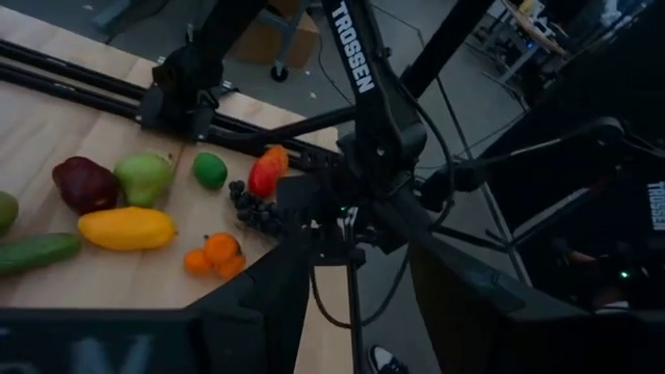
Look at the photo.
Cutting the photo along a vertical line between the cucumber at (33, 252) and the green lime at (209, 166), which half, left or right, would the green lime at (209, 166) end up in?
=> right
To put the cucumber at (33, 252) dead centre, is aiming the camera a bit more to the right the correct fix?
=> no
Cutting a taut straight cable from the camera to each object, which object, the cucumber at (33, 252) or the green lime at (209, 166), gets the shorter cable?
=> the cucumber
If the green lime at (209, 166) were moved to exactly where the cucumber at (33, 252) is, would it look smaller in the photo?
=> no
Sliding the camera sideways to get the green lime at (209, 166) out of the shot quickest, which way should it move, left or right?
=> right
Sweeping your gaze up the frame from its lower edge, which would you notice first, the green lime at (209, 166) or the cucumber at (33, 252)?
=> the cucumber
